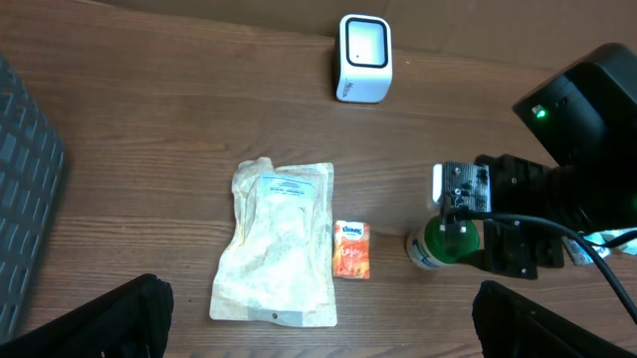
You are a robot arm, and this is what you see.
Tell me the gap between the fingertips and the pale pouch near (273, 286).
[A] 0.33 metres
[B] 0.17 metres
A

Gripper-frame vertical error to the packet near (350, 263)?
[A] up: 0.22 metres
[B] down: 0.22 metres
B

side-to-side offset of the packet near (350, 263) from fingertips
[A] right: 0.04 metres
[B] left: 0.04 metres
A

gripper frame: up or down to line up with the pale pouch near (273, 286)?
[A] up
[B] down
B

